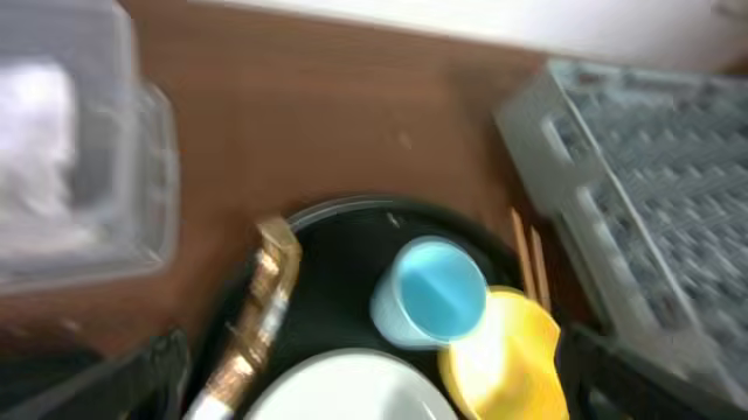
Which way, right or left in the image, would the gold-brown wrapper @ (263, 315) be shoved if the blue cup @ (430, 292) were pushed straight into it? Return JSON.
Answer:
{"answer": "left"}
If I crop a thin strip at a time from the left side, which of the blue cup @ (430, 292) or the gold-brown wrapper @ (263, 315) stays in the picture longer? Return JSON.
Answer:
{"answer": "the blue cup"}
